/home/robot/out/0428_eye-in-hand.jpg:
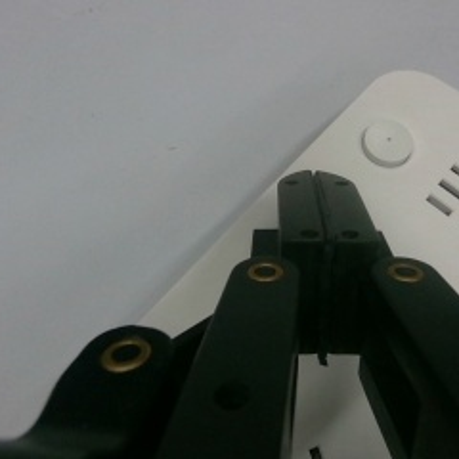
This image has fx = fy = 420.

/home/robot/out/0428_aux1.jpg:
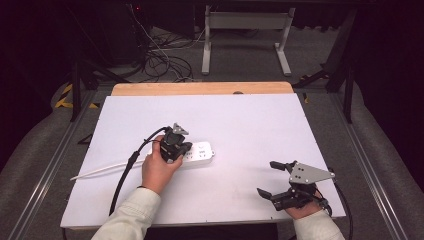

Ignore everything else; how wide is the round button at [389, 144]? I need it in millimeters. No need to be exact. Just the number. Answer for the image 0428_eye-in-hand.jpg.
15
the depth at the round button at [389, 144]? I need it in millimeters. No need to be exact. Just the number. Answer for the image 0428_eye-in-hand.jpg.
123
